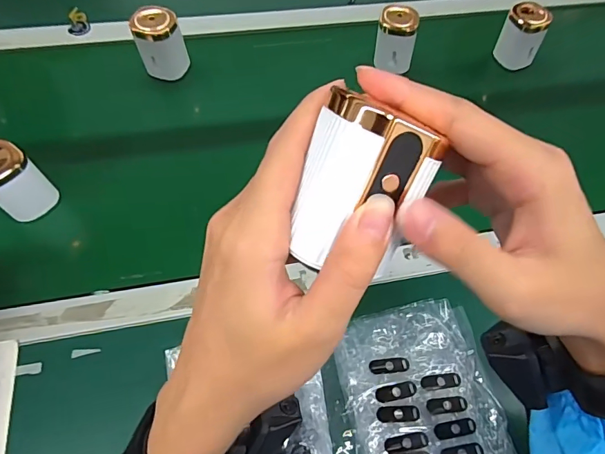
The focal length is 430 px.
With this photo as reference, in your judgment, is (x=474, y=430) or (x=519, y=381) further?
(x=474, y=430)

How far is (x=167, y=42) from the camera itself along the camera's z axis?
2.029 ft

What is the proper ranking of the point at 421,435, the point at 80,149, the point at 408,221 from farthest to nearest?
the point at 80,149, the point at 421,435, the point at 408,221

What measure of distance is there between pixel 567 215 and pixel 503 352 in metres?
0.105

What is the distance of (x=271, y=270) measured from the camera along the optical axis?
183 mm

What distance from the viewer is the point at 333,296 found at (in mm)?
174

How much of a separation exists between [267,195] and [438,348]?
315mm

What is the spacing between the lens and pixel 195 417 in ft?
0.664

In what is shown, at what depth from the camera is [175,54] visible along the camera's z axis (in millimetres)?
632

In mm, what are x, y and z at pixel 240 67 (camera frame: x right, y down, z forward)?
(-95, -258, 735)

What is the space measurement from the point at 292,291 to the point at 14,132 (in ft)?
2.283

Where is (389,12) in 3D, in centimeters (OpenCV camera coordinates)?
(12.5, -29.4, 60.1)

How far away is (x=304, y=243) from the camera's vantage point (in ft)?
0.616

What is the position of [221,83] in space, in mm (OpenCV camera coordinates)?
(-126, -230, 734)

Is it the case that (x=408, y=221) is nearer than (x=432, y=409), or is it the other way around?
(x=408, y=221)

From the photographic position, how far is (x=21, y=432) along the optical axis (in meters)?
0.410

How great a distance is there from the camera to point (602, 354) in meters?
0.202

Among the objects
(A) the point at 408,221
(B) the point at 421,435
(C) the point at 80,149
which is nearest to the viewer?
(A) the point at 408,221

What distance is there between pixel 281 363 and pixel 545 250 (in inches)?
4.97

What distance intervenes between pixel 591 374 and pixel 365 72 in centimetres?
20.4

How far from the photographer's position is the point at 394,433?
37.0 centimetres

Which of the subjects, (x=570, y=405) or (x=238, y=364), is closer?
(x=238, y=364)

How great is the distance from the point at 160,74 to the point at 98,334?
0.368 m
